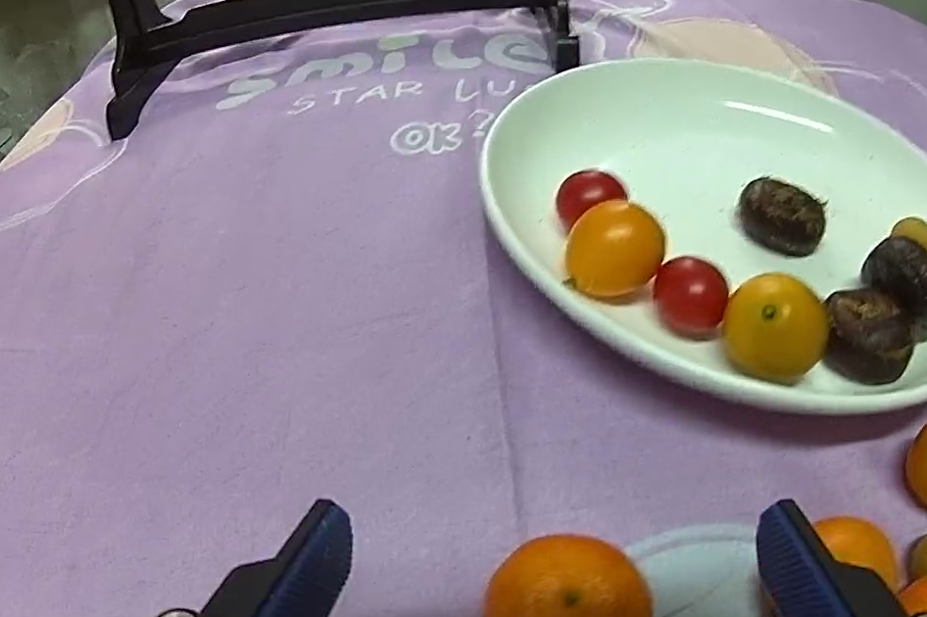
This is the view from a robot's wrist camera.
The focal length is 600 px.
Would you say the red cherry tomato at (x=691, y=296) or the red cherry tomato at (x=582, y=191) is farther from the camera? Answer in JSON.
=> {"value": "red cherry tomato at (x=582, y=191)"}
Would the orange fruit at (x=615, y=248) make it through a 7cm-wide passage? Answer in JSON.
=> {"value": true}
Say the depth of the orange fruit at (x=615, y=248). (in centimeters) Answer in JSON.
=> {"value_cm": 21.8}
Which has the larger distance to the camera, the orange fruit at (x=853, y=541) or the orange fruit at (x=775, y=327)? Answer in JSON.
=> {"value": "orange fruit at (x=775, y=327)"}
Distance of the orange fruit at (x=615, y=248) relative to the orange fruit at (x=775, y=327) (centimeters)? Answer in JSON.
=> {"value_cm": 6.6}
